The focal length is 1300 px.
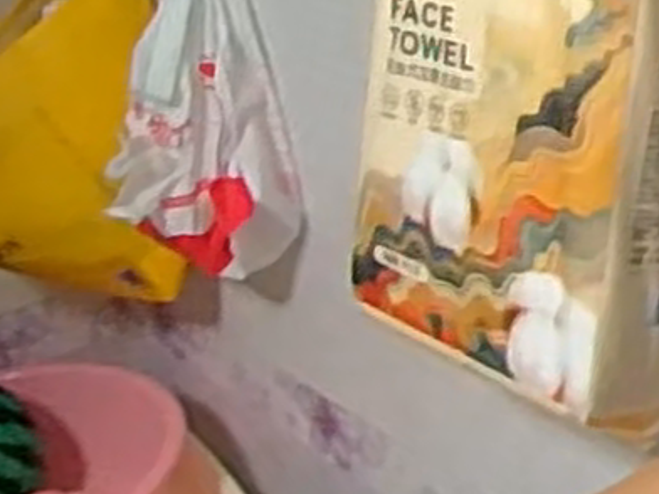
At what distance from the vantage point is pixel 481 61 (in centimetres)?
66.4

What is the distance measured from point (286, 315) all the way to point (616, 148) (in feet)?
1.912

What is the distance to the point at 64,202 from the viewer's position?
1141 mm

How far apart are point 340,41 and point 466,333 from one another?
376 millimetres

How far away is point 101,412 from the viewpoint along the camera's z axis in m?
1.274

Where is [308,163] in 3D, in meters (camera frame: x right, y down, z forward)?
(-0.017, -0.069, 1.079)

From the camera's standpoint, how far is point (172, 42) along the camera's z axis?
1018mm

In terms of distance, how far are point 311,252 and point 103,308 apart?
38.3 cm

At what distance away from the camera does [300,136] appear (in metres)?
1.069

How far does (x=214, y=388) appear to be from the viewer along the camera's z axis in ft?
4.299

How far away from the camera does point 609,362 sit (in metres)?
0.642

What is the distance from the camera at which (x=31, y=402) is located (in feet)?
4.138

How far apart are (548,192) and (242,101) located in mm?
444

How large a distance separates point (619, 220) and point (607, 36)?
0.292ft

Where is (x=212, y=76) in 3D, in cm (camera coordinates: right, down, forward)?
(-8.9, -13.2, 101.8)

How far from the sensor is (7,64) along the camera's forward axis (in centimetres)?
110.8

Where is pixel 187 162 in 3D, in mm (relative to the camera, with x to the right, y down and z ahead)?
(-109, -67, 1033)

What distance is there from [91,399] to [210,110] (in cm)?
37.8
